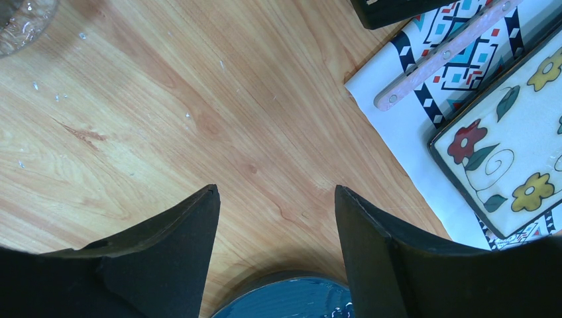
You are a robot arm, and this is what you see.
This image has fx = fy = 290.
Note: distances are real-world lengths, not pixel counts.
> What is the direct line distance between the spot at pixel [259, 225] and the spot at pixel [135, 149]? Round it. Write numbers in words.
Twelve centimetres.
> need distance the spot at pixel [122, 117] to the spot at pixel [487, 214]
Round it. Write numbers in words.
Thirty-five centimetres.
> Determine whether the spot at pixel [163, 18] is positioned farther from the camera than the spot at pixel [511, 115]. Answer yes or no.
No.
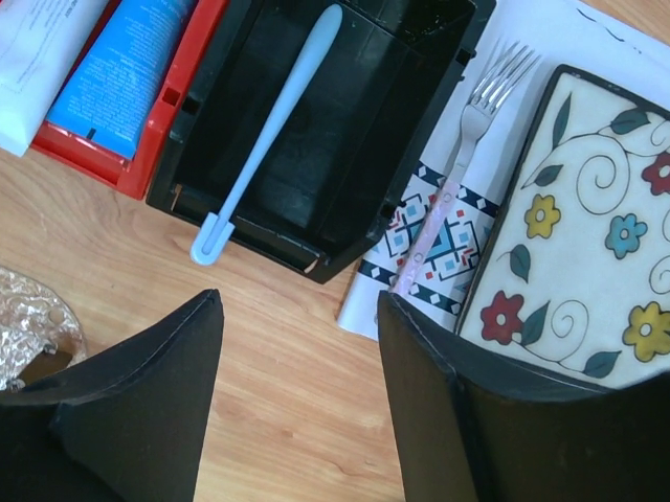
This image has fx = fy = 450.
> What is the direct line distance between the spot at pixel [562, 188] and the spot at pixel [257, 162]? Round it. Write numbers in words.
Twenty-three centimetres.
> need distance the spot at pixel [459, 307] to the spot at pixel [62, 122]
Round it. Write numbers in words.
Twenty-nine centimetres.
> Determine whether the spot at pixel [326, 458] is positioned farther from the camera than the spot at pixel [62, 122]. Answer yes or no.
Yes.
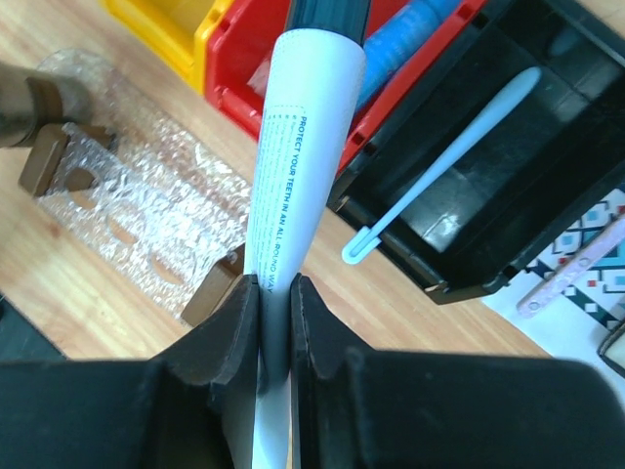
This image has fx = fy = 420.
> What is the direct line distance between the spot at pixel [415, 22] and the spot at pixel [363, 250]? Round it. Write numbers in words.
Fifteen centimetres.
> need distance the spot at pixel [577, 104] to the spot at pixel [85, 172]
Round it. Write numbers in words.
Thirty-seven centimetres.
> Determine whether the spot at pixel [363, 250] is positioned farther from the camera than the spot at pixel [272, 197]. Answer yes or no.
Yes.
